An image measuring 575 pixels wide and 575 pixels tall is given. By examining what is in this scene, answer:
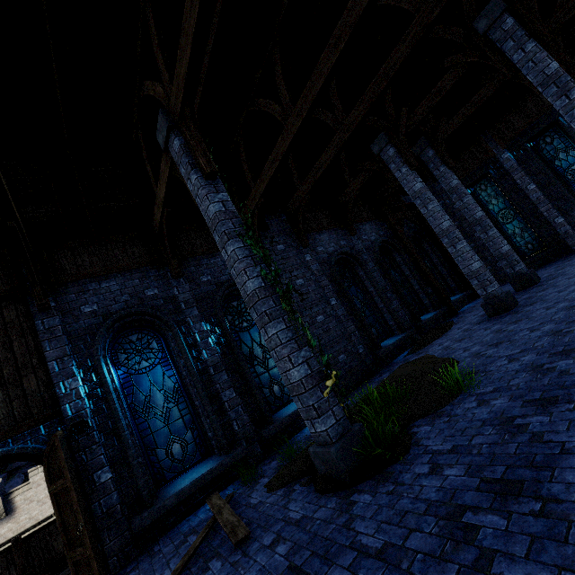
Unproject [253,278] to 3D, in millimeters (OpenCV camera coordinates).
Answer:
(-560, -157, 4777)

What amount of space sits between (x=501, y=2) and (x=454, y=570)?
11257 mm

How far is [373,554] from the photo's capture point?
2.54 m

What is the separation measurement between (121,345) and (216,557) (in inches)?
201

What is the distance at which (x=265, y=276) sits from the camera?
4.82 meters

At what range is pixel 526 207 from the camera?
14.1m

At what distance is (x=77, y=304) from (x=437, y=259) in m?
15.9

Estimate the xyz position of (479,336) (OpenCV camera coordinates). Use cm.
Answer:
(515, 132, 772)

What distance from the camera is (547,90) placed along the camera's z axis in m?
7.02

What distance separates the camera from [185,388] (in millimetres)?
7395

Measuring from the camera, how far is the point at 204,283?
859 cm

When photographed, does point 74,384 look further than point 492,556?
Yes

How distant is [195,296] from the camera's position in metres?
8.27

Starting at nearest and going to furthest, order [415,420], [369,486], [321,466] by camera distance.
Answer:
[369,486]
[321,466]
[415,420]

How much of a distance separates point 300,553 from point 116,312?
20.9 feet

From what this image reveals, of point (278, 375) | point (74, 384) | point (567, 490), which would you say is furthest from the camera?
point (278, 375)

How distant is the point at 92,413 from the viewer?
19.8 ft

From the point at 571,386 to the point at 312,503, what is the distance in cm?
355

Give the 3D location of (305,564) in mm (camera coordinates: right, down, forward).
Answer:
(175, 2768, 2871)

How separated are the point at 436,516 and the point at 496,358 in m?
4.06

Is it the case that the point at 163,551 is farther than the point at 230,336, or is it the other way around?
the point at 230,336

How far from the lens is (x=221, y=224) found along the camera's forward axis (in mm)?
5016

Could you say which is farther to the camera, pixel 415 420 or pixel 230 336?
pixel 230 336
